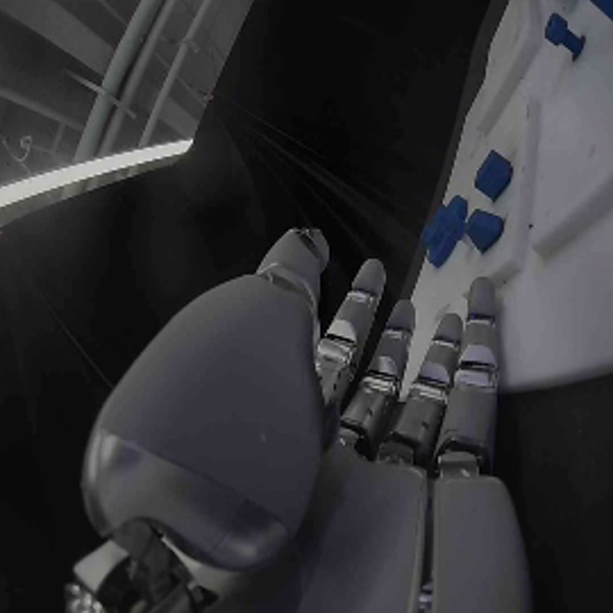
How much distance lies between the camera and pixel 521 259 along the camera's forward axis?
0.113 meters

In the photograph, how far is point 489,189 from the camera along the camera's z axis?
14.7cm

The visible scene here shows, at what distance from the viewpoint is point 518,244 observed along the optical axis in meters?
0.114

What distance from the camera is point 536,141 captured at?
12.6 centimetres
